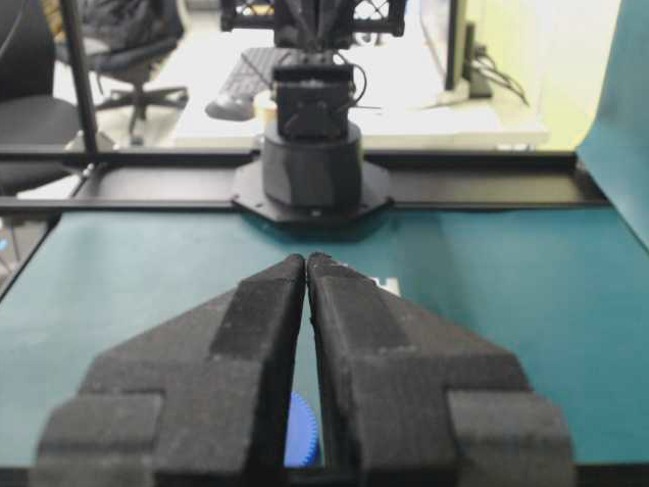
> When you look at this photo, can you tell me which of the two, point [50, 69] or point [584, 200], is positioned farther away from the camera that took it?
Looks like point [50, 69].
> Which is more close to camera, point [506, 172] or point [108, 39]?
Point [506, 172] is the nearer one.
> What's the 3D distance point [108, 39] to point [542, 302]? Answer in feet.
Estimated: 8.0 ft.
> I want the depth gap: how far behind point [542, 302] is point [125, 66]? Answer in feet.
Estimated 6.8 ft.
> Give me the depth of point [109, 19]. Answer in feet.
Close to 8.5 ft.
